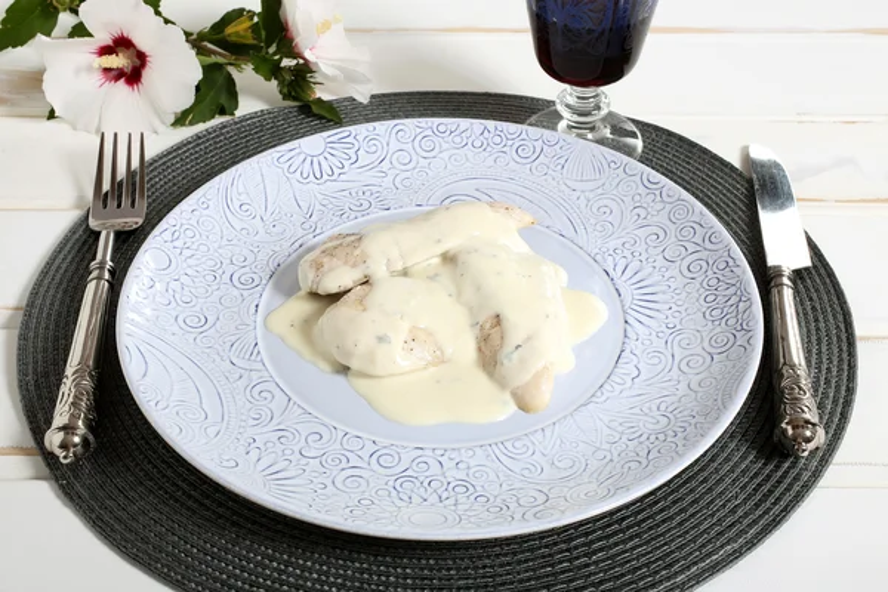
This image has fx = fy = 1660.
camera depth of the chicken breast piece @ (x=406, y=243) (inches)	30.2
estimated depth of the silver fork (inches)	30.1
spatial distance the white cream sauce @ (x=443, y=320) to the silver fork @ (x=96, y=305) (inches)	6.3
the silver knife @ (x=782, y=298) → the chicken breast piece @ (x=406, y=243) length (inches)	6.9
